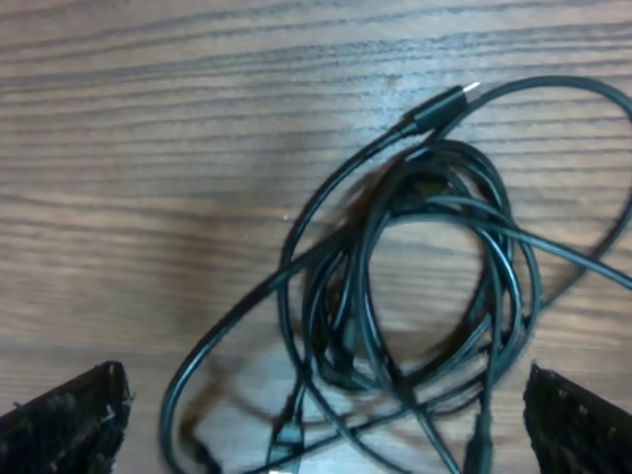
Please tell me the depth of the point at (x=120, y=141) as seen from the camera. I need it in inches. 7.4
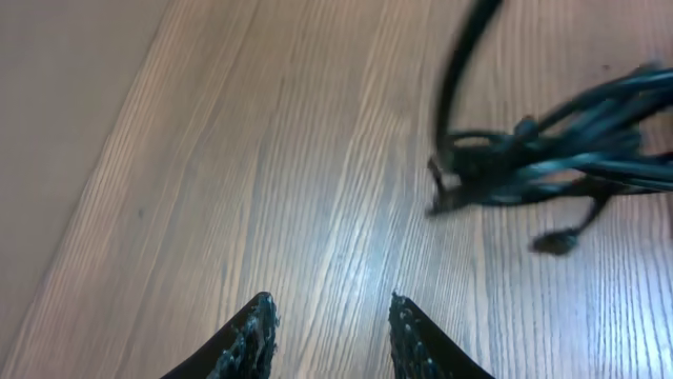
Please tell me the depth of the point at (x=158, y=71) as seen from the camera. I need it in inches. 21.4
